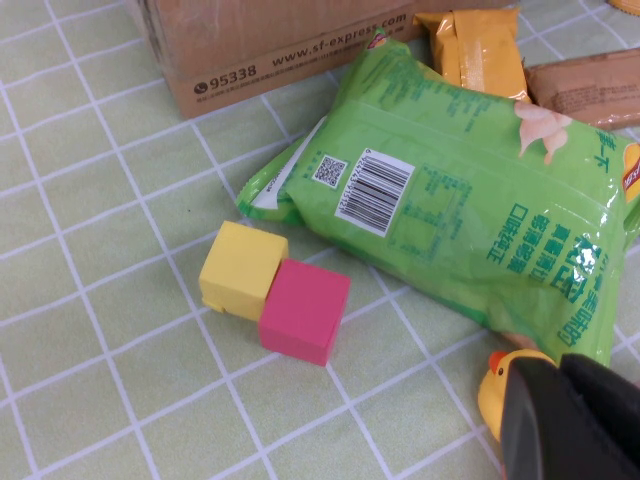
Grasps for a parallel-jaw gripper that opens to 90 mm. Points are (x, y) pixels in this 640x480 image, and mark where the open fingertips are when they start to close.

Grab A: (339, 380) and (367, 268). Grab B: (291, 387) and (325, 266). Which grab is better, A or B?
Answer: B

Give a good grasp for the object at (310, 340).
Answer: [[248, 363], [299, 248]]

